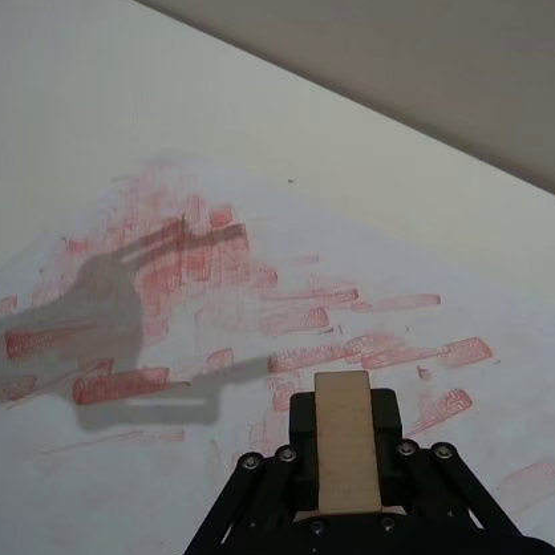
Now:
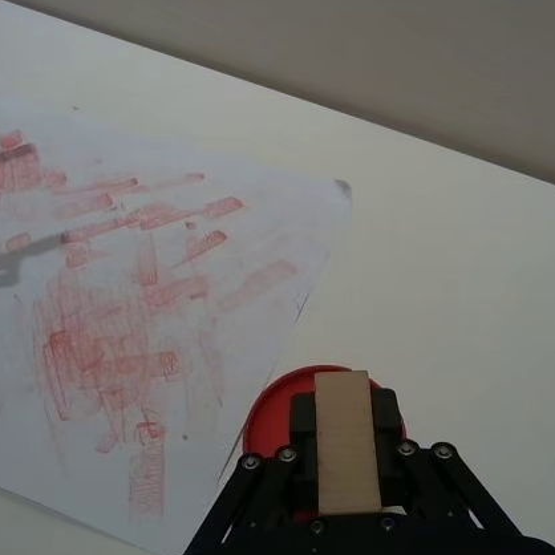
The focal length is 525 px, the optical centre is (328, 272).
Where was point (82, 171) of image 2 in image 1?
[297, 271]
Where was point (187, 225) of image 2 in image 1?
[420, 372]
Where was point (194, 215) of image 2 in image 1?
[428, 359]
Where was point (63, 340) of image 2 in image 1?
hidden
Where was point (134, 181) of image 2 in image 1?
[355, 293]
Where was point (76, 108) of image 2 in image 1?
[293, 182]
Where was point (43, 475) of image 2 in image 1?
out of view
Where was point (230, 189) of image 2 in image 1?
[474, 324]
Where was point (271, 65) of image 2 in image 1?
[530, 154]
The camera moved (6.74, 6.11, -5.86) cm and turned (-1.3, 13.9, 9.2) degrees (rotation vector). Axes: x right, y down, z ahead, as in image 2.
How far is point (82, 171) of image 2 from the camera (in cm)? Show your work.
Same point in image 1: (297, 271)
Lens distortion: small
Corrected for the turn = (297, 271) rotated by (1.3, -13.9, -9.2) degrees = (165, 275)
Disparity in y = 275 - 171 = 104 px
Pixels from centre = 275 - 272 = 3 px
Depth = (focal length * move down - pixels from centre * move ahead) / disparity = (525 * 6.11 - 3 * (-5.86)) / 104 = (3207.75 - (-17.58)) / 104 = 3225.33 / 104 = 31.0 cm
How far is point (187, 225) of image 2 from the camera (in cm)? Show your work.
Same point in image 1: (420, 372)
Lens distortion: small
Corrected for the turn = (420, 372) rotated by (1.3, -13.9, -9.2) degrees = (306, 353)
Disparity in y = 353 - 225 = 128 px
Pixels from centre = 353 - 272 = 81 px
Depth = (focal length * move down - pixels from centre * move ahead) / disparity = (525 * 6.11 - 81 * (-5.86)) / 128 = (3207.75 - (-474.66)) / 128 = 3682.41 / 128 = 28.8 cm
